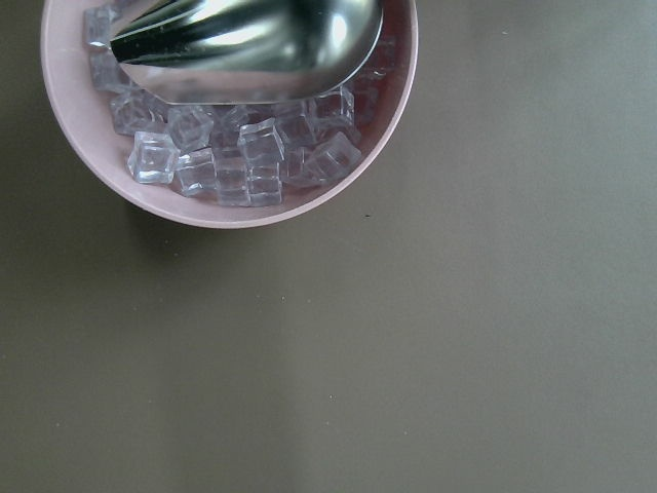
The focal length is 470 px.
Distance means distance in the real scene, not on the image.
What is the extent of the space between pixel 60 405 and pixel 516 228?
1.168 ft

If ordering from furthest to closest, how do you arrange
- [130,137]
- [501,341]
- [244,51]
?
1. [501,341]
2. [130,137]
3. [244,51]

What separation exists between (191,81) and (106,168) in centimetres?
6.6

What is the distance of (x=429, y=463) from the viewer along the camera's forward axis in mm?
342

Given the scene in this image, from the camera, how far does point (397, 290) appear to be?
1.125ft

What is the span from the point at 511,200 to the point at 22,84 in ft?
1.208

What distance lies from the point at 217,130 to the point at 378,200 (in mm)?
123

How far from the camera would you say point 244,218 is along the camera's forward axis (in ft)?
0.848

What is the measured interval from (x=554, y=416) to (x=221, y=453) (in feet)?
0.794

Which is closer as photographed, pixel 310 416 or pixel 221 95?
pixel 221 95

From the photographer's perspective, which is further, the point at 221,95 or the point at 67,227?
the point at 67,227

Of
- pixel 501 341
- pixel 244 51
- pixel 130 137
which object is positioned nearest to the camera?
pixel 244 51

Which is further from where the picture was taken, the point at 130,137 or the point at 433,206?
the point at 433,206

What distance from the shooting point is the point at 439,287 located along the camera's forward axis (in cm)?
34.2

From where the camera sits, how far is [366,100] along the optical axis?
0.298 metres

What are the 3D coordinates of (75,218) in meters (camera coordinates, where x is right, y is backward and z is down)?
(-0.186, -0.347, -0.020)

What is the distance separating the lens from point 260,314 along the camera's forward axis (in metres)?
0.345

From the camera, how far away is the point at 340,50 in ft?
0.789

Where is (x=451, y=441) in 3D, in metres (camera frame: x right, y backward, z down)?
(0.087, -0.341, 0.141)

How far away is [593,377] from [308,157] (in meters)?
0.256

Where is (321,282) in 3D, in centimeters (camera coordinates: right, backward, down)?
(-0.6, -34.4, 2.8)

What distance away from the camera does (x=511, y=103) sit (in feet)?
1.123

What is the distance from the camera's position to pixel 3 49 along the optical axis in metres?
0.349
